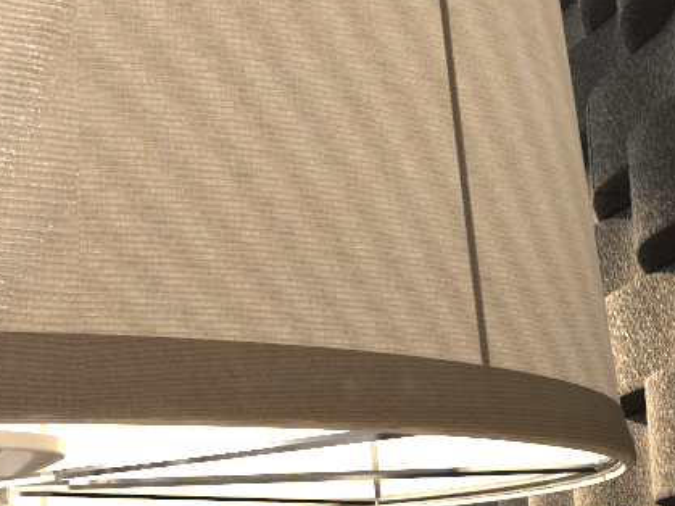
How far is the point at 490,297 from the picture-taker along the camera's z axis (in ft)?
1.15

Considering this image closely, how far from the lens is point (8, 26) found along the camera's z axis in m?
0.30

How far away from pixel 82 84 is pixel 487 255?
0.37 ft

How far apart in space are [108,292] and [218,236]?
0.03 meters

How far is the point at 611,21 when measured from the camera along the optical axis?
1.41 meters

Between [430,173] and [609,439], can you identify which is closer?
[430,173]

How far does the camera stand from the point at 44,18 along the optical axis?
302mm

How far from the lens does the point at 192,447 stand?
0.71 meters

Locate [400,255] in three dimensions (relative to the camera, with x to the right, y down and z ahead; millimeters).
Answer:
(15, 1, 331)

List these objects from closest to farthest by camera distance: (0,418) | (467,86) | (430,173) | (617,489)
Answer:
(0,418) → (430,173) → (467,86) → (617,489)

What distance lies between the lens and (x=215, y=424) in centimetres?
29

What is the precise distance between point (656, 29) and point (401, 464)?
2.18 ft

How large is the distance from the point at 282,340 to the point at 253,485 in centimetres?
40

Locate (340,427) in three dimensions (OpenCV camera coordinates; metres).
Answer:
(0.00, 0.04, 0.30)

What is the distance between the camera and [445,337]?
33 cm

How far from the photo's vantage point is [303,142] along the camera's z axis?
0.32m

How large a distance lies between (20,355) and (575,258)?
184mm

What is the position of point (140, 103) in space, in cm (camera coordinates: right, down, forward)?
(-4, -3, 30)

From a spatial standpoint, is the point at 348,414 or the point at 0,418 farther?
the point at 348,414

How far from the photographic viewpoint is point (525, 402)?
0.35 metres

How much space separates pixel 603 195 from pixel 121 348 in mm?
1090

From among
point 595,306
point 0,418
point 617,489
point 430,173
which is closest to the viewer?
point 0,418

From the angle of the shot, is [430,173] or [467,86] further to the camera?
[467,86]
